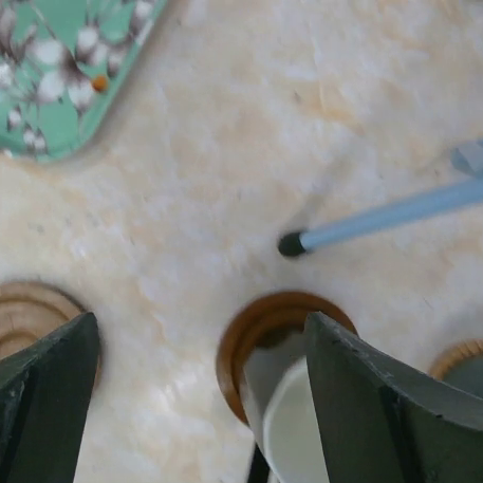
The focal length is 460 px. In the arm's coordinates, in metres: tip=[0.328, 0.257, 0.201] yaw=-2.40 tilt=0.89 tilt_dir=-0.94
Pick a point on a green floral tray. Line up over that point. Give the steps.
Green floral tray: pixel (10, 68)
Where the gripper would land: (168, 289)
Error right in the image ≈ -0.110 m
Error up in the image ≈ 0.149 m
Image right, in the arm's axes = (cos(yaw), sin(yaw)) = (cos(-2.40), sin(-2.40)) = (-0.737, -0.675)
Image up, in the arm's axes = (-sin(yaw), cos(yaw)) = (0.675, -0.737)
Move = error right × image right + error up × image up = -0.110 × (-0.737, -0.675) + 0.149 × (0.675, -0.737) = (0.182, -0.036) m
Goal = tip + move = (0.328, 0.257) + (0.182, -0.036) = (0.510, 0.221) m
Distance to move = √(0.182² + (-0.036)²) = 0.186 m
Already lined up (within 0.02 m)? 0.186 ≥ 0.02, so no
